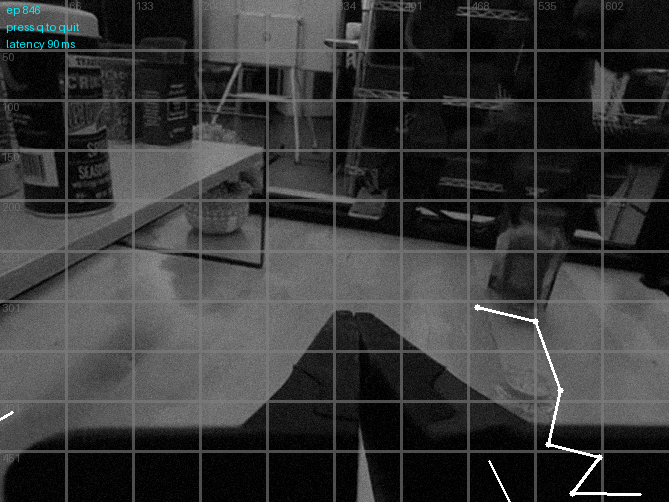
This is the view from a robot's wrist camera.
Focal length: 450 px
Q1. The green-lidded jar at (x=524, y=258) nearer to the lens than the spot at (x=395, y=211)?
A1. yes

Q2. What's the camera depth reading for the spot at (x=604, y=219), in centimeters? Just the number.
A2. 210

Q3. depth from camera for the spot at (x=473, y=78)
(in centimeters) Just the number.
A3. 182

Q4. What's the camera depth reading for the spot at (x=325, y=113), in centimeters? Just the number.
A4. 432

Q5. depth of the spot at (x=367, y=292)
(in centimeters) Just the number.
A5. 53

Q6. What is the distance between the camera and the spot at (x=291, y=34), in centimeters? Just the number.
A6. 400

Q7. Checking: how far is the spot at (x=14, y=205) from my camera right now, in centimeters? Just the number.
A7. 26

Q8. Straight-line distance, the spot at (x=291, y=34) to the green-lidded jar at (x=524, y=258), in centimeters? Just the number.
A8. 406

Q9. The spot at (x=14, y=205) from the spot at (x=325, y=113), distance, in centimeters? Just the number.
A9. 426

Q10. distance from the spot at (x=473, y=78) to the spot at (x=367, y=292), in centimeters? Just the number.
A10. 157

